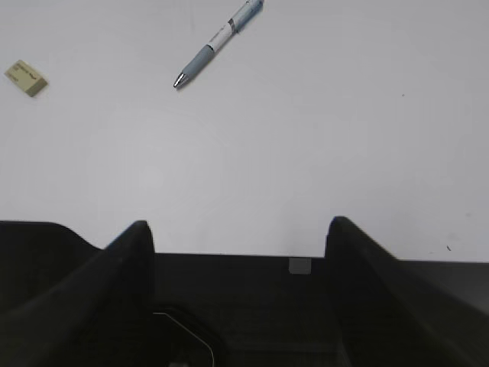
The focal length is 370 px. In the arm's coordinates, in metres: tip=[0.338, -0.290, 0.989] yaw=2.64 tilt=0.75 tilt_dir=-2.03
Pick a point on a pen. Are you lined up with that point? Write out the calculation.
Pen: pixel (187, 73)
Where the gripper would land if lowered vertically: (251, 287)
Gap right in the picture ≈ -0.054 m
Gap up in the picture ≈ 0.188 m
Picture right, in the arm's axes = (cos(yaw), sin(yaw)) = (cos(2.64), sin(2.64)) = (-0.877, 0.481)
Picture up, in the arm's axes = (-sin(yaw), cos(yaw)) = (-0.481, -0.877)
Move = gap right × picture right + gap up × picture up = -0.054 × (-0.877, 0.481) + 0.188 × (-0.481, -0.877) = (-0.043, -0.191) m
New position = tip + move = (0.338, -0.290) + (-0.043, -0.191) = (0.295, -0.481) m
Length of the move = √((-0.043)² + (-0.191)²) = 0.196 m
Lined up (within 0.02 m)? 0.196 ≥ 0.02, so no
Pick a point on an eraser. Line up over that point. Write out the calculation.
Eraser: pixel (24, 76)
Where the gripper would land if lowered vertically: (251, 287)
Gap right in the picture ≈ -0.206 m
Gap up in the picture ≈ 0.185 m
Picture right, in the arm's axes = (cos(yaw), sin(yaw)) = (cos(2.64), sin(2.64)) = (-0.877, 0.481)
Picture up, in the arm's axes = (-sin(yaw), cos(yaw)) = (-0.481, -0.877)
Move = gap right × picture right + gap up × picture up = -0.206 × (-0.877, 0.481) + 0.185 × (-0.481, -0.877) = (0.092, -0.261) m
New position = tip + move = (0.338, -0.290) + (0.092, -0.261) = (0.430, -0.551) m
Length of the move = √(0.092² + (-0.261)²) = 0.277 m
Already lined up (within 0.02 m)? 0.277 ≥ 0.02, so no
